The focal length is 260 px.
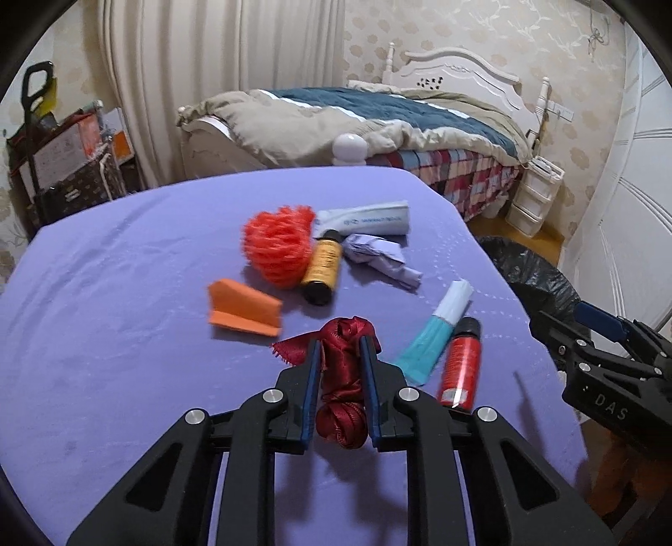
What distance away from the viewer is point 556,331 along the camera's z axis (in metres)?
0.114

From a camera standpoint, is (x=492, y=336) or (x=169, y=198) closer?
(x=492, y=336)

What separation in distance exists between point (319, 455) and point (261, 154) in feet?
1.773

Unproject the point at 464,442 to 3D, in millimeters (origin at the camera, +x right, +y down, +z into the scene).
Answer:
(38, 49, 61)

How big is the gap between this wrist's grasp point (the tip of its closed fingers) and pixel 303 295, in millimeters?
64

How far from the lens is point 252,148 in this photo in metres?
0.498

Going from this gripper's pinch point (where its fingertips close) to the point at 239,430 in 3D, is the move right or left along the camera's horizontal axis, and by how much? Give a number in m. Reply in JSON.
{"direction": "left", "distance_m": 0.027}

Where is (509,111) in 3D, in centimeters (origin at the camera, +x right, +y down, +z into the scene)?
(134.7, -135.3, 135.8)

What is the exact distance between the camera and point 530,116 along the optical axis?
1260mm

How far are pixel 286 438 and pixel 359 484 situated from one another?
8.1 centimetres

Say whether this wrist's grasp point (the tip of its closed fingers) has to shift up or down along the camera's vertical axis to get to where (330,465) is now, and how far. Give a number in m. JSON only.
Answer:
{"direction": "down", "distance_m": 0.064}

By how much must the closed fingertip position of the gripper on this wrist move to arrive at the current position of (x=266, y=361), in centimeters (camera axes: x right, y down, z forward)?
(-4.7, 1.6, 2.5)

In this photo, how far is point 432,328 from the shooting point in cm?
16.9

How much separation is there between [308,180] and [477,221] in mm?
1600

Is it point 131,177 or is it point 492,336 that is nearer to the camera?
point 492,336

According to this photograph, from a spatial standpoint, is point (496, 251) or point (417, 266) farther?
point (496, 251)

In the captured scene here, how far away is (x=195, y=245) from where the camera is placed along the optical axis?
0.763 feet

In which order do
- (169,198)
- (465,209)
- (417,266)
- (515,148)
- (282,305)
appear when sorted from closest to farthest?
(282,305) → (417,266) → (169,198) → (465,209) → (515,148)

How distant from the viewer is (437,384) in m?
0.148

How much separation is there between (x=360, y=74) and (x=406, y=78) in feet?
1.630

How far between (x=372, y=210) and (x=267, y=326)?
14.4 centimetres

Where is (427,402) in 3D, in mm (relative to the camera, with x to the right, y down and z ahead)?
(28, 38, 71)

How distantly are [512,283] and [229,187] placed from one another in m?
0.508

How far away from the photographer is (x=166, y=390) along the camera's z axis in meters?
0.130

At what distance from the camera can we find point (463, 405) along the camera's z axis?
0.117 m

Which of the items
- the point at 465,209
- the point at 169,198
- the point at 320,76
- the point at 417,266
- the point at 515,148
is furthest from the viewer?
the point at 320,76

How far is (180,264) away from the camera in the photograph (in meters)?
0.212
